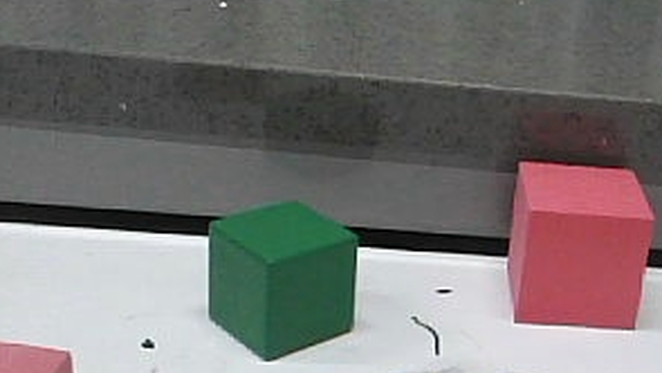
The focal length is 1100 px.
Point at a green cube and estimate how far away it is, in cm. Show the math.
Location: (281, 261)
Endpoints: (282, 203), (282, 356)
Size in pixels = 356 − 203 = 153 px
Physical size ≈ 7.0 cm
Distance = focal length × physical size / size in pixels = 1100 × 7.0 / 153 = 50.3 cm
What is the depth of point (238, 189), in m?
0.58
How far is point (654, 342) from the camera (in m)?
0.53
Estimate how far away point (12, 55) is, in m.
0.54
